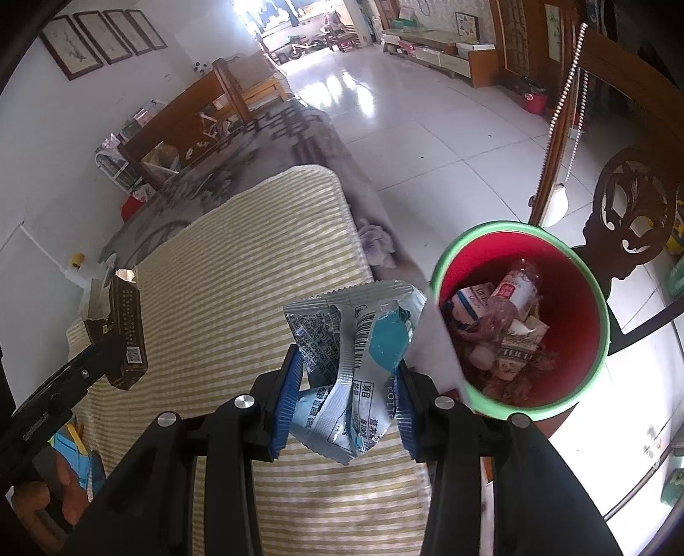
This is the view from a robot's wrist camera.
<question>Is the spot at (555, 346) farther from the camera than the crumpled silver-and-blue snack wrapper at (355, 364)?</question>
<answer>Yes</answer>
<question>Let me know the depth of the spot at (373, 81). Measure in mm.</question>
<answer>2192</answer>
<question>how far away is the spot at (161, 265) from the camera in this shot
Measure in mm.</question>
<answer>396</answer>
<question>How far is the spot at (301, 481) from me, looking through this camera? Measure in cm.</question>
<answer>16.8</answer>
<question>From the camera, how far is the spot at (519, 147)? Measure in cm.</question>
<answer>118.3</answer>
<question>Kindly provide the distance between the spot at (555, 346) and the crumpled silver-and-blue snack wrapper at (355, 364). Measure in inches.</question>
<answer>15.4</answer>
